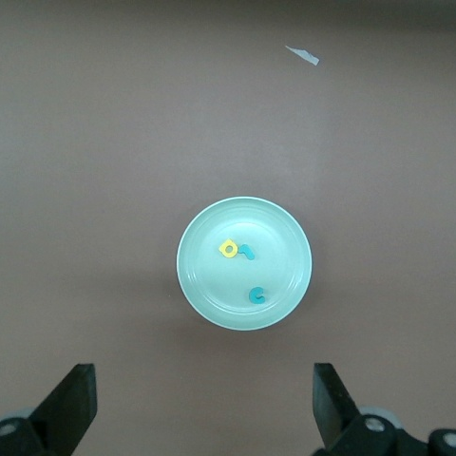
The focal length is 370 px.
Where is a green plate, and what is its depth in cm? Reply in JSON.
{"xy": [218, 282], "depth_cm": 56.0}
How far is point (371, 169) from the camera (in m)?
0.550
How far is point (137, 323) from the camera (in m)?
0.575
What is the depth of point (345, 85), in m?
0.543
